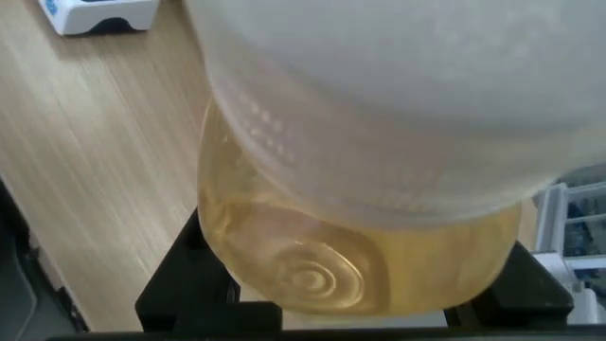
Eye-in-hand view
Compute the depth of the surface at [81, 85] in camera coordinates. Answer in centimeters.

34.1

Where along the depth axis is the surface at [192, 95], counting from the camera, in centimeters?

43.6

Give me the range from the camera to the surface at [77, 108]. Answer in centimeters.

33.1

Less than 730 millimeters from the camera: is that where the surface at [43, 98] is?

yes

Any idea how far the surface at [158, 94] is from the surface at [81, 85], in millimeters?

83

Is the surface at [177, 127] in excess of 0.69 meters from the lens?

no

